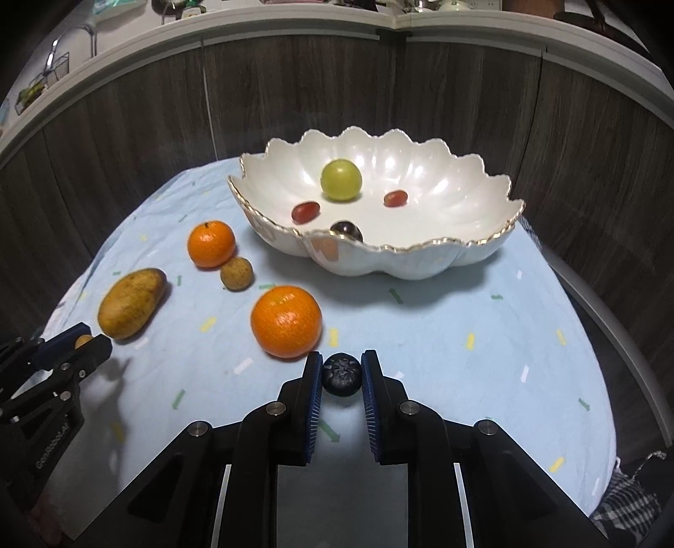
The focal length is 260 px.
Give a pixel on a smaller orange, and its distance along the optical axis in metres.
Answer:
(211,245), 0.201 metres

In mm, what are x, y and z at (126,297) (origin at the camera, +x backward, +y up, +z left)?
(-150, -6, 166)

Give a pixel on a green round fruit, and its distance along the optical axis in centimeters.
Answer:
(341,180), 26.1 centimeters

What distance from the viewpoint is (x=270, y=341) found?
5.65 inches

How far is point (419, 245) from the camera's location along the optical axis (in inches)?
5.32

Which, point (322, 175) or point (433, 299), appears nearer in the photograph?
point (433, 299)

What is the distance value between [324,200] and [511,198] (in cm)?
33.6

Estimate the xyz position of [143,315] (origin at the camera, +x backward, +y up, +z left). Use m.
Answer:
(-0.161, -0.020, 0.157)

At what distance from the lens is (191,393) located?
136 mm

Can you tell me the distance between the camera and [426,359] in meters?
0.16

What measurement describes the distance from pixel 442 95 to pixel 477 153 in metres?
0.15

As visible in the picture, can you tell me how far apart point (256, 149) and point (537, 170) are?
1.806 feet

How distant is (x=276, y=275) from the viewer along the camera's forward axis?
21.2cm

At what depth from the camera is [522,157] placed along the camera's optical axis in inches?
12.24

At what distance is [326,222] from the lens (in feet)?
0.84

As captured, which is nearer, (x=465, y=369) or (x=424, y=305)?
(x=465, y=369)

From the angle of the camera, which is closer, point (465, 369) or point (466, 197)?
point (465, 369)

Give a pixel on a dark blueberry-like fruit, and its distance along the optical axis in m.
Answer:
(343, 374), 0.114 m

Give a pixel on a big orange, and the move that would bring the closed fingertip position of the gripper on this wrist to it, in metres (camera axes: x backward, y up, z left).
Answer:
(287, 322), offset (-0.014, 0.018, 0.032)

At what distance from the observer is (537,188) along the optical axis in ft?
1.02

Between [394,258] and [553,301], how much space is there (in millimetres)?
174
